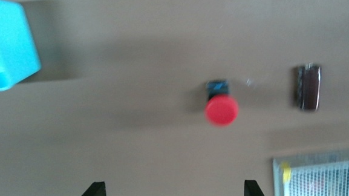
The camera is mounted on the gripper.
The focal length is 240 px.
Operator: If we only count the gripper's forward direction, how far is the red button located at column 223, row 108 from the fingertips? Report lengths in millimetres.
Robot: Looks like 119 millimetres.
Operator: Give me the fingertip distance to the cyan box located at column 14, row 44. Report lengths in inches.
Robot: That's about 11.1 inches.
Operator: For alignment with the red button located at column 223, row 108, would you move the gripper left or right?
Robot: Right!
